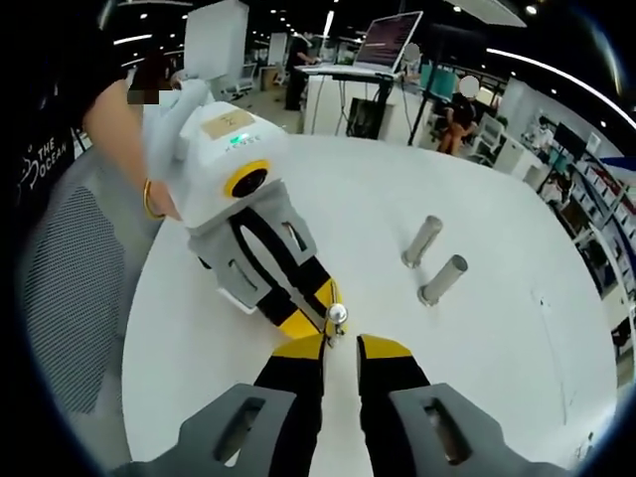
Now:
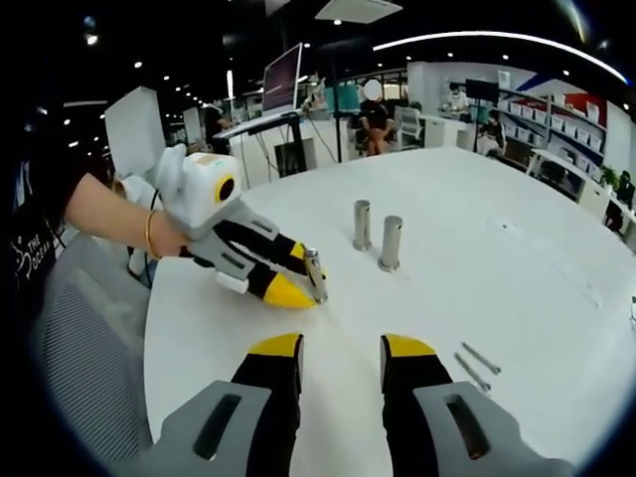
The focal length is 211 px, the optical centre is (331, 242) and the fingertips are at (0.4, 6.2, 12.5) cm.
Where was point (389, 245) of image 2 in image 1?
[440, 281]
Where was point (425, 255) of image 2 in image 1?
[465, 302]
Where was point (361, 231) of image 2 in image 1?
[418, 246]
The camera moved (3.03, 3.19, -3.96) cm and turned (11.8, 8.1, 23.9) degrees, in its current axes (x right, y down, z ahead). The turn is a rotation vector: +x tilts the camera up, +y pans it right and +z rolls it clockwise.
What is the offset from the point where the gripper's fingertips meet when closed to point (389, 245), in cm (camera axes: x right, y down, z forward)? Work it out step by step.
Match in image 1: (440, 281)
Lens distortion: noticeable, but triangulation still works here
Without the rotation = (440, 281) rotated by (-11.8, -8.1, -23.9) degrees = (423, 281)
Parallax in y = 281 - 245 = 36 px
Pixels from centre = 281 - 242 = 39 px
Depth = (focal length · move down - pixels from centre · move ahead) / parallax = (211 · 3.19 - 39 · (-3.96)) / 36 = (673.09 - (-154.44)) / 36 = 827.53 / 36 = 23.0 cm
Right of the camera ≈ 6.5 cm
Down from the camera ≈ 0.3 cm
Offset = (right, down, depth) - fingertips = (6.5, 0.3, 23.0) - (0.4, 6.2, 12.5) = (6.1, -5.9, 10.5) cm
Between the fingers? no
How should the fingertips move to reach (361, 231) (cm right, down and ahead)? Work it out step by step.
Match in image 1: (418, 246)
Lens distortion: too large to triangulate
Estimated depth ≈ 26.5 cm
Right of the camera = (x - centre x) · depth / focal length = (361 - 331) · 26.5 / 211 = 3.8 cm
Down from the camera = (y - centre y) · depth / focal length = (231 - 242) · 26.5 / 211 = -1.4 cm
Offset = (right, down, depth) - fingertips = (3.8, -1.4, 26.5) - (0.4, 6.2, 12.5) = (3.4, -7.6, 14.0) cm
Between the fingers? no
